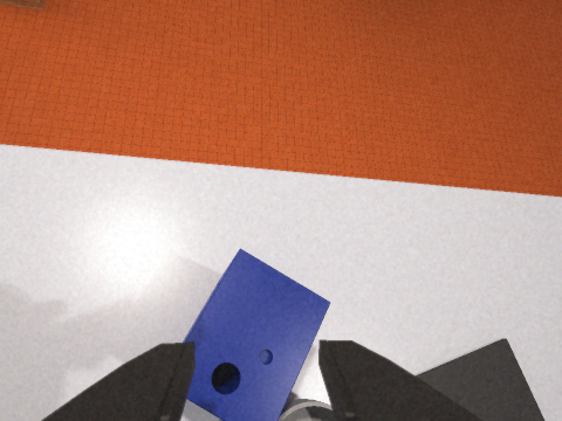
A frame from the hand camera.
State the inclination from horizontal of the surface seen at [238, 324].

approx. 0 degrees

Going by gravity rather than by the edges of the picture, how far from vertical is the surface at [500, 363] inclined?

approx. 90 degrees

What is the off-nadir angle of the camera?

approx. 25 degrees

